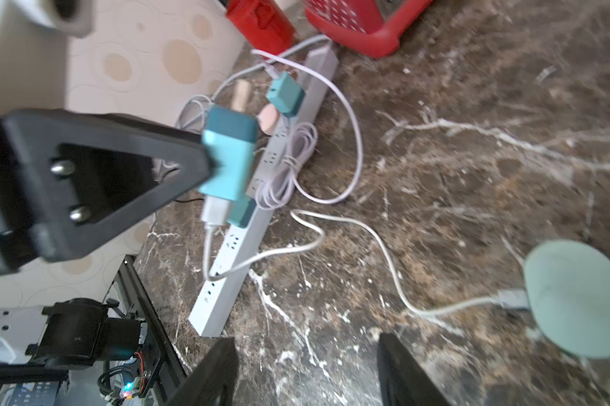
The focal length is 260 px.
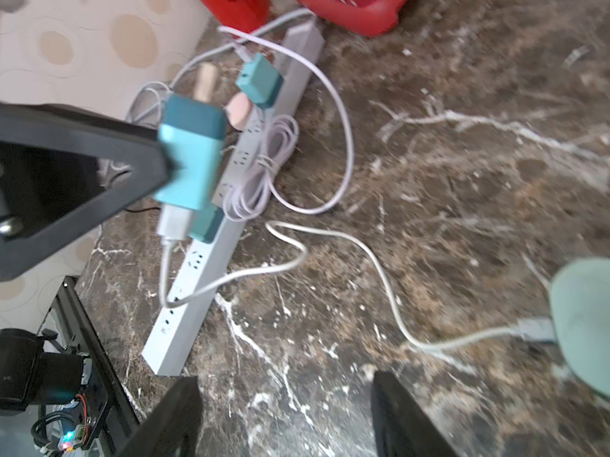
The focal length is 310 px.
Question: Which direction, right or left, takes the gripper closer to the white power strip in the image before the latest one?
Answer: left

